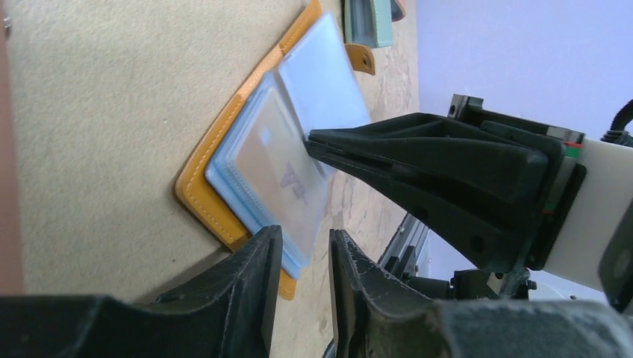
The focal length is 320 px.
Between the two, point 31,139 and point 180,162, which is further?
point 180,162

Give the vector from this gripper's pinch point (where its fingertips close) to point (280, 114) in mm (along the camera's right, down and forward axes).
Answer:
(-14, -59, 22)

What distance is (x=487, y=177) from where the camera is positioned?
5.40 inches

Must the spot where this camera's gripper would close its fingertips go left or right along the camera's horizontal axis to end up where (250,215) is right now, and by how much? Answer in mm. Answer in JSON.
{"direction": "left", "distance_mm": 25}

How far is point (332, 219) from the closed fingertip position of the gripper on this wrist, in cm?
11.0

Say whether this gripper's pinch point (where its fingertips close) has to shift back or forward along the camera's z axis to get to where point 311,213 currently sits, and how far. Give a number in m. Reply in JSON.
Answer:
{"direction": "forward", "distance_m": 0.053}

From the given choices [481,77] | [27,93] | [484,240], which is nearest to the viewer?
[27,93]

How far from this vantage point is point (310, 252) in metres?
0.20

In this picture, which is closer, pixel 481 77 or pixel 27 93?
pixel 27 93

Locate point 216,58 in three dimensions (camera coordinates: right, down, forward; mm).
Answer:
(-45, -53, 140)

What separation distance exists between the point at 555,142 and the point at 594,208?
1.22 inches

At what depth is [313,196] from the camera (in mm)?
203

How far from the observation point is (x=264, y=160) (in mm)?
156

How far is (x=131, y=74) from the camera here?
10.6 centimetres

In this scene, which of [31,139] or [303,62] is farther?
[303,62]

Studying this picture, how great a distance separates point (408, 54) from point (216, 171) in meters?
0.46

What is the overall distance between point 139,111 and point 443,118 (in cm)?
15.6

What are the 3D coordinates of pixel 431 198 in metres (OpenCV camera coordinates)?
(0.055, 0.009, 0.160)

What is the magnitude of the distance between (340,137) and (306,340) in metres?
0.14

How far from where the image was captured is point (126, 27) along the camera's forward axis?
104 millimetres

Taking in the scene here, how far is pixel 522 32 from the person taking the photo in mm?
539

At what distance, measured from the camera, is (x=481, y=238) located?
144 millimetres

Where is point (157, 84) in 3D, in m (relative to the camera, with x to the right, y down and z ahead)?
(-0.058, -0.034, 0.115)

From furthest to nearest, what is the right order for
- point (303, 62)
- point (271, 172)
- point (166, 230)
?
point (303, 62), point (271, 172), point (166, 230)

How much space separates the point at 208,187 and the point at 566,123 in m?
0.63

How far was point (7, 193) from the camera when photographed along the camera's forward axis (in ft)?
0.22

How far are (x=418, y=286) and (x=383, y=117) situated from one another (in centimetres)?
22.2
